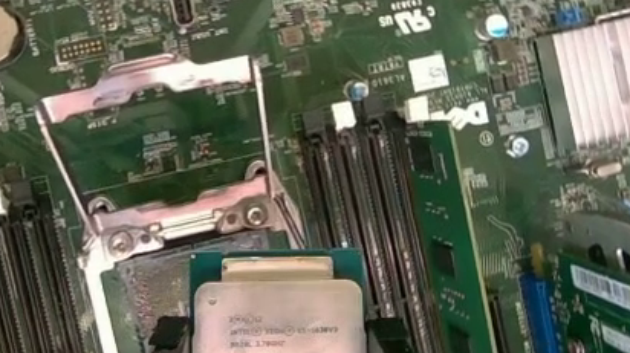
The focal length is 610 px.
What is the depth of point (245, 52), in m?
0.214
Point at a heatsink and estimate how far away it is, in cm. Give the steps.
Position in the image: (610, 74)
Edge pixels: (600, 23), (626, 141)
Span in the image = sqrt((626 - 600)^2 + (141 - 23)^2) = 121 px
Actual span: about 4.2 cm
Distance from the camera = focal length * actual span / span in the image = 610 * 4.2 / 121 = 21.2 cm
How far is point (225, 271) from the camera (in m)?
0.156
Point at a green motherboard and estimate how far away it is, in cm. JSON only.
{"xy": [407, 25], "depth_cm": 21.5}
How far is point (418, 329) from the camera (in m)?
0.212
